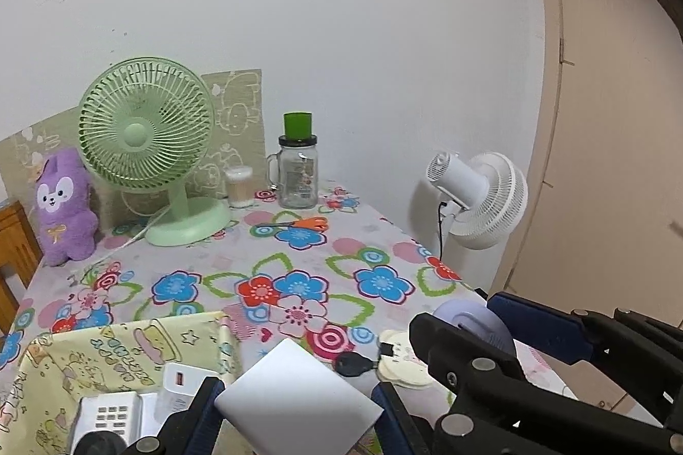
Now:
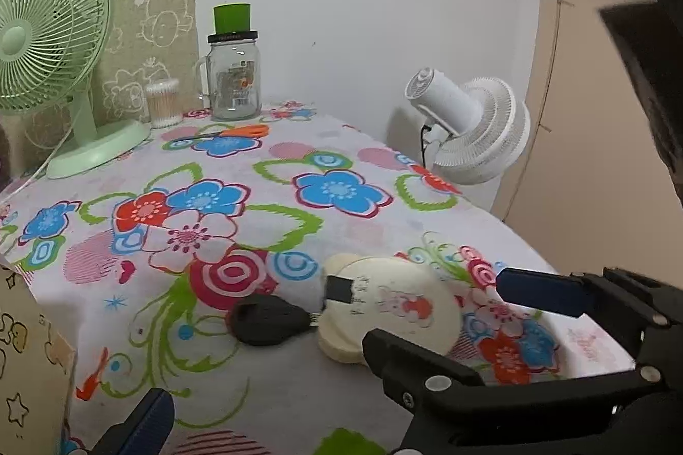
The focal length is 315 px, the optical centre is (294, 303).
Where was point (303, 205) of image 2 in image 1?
[362, 295]
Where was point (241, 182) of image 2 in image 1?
[321, 275]
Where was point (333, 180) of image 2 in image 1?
[378, 275]
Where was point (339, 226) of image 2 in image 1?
[384, 311]
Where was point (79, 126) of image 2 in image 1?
[176, 203]
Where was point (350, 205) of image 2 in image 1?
[389, 295]
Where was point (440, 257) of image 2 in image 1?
hidden
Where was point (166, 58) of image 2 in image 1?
[238, 145]
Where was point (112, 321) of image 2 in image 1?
hidden
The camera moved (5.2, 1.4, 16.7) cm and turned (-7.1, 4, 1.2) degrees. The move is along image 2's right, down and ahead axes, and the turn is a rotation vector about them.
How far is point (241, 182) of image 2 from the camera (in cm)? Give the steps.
Match in image 1: (321, 275)
Lens distortion: too large to triangulate
Depth ≈ 26.0 cm
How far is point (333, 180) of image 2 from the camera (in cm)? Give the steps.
Match in image 1: (378, 275)
Lens distortion: too large to triangulate
Depth ≈ 26.4 cm
